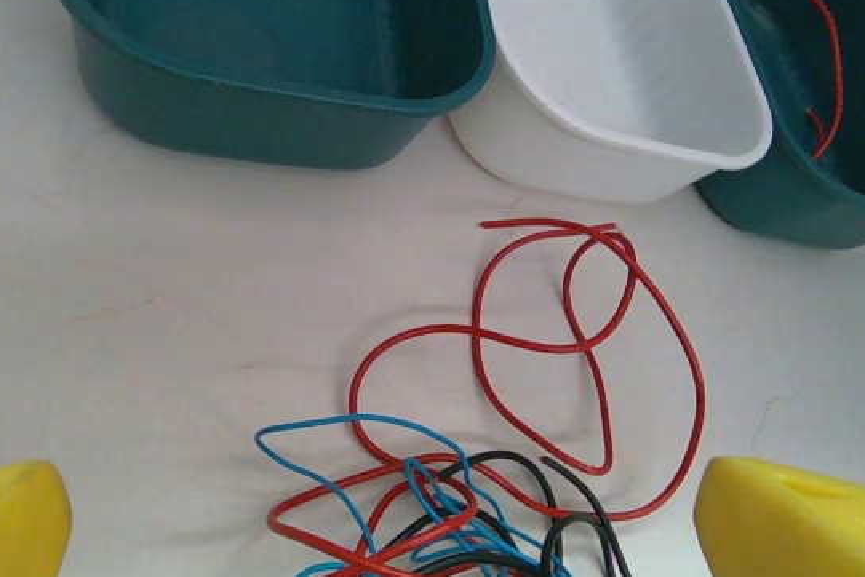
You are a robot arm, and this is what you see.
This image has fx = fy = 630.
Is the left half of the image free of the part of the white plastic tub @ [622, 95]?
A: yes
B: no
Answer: A
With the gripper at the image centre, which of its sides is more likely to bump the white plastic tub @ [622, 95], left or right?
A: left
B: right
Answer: B
